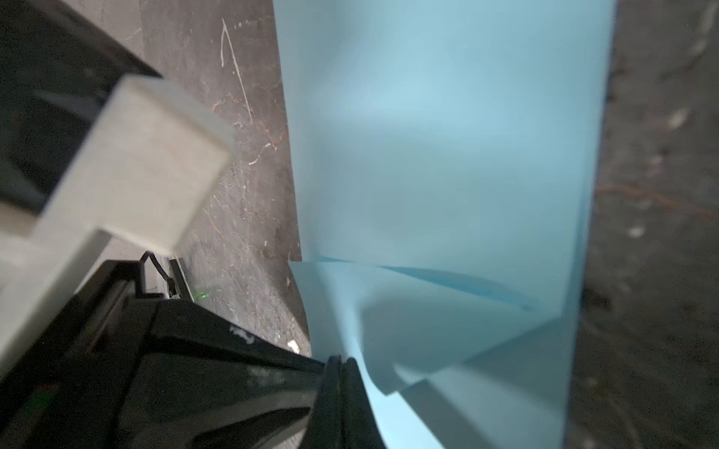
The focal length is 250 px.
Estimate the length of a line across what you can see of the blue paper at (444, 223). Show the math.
Actual size ≈ 10.1 cm
Edges: (299, 223), (585, 223)
Size in the image = 585 - 299 = 286 px
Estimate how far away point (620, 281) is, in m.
0.047
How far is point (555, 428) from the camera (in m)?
0.058
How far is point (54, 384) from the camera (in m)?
0.068
